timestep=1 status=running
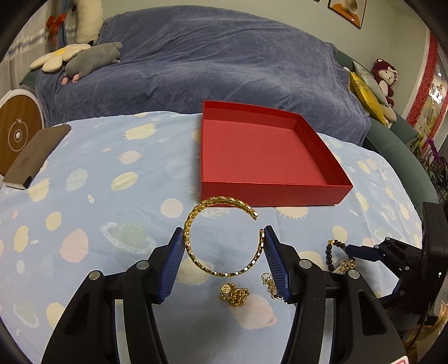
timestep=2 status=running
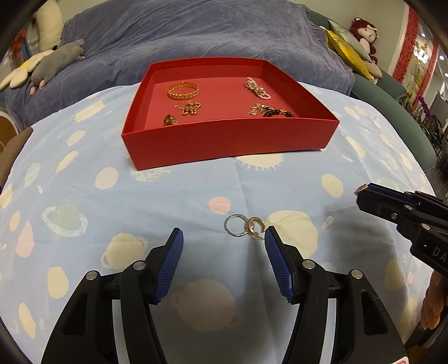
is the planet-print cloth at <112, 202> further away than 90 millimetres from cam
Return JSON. {"result": true}
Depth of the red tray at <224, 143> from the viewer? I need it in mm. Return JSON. {"result_mm": 166}
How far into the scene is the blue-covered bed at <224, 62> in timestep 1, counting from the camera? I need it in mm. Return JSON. {"result_mm": 864}
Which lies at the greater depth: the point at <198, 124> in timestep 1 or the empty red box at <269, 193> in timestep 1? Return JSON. {"result": "point at <198, 124> in timestep 1"}
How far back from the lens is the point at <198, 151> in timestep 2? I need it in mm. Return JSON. {"result_mm": 167}
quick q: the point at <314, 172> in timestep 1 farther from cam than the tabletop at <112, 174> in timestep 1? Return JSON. {"result": true}
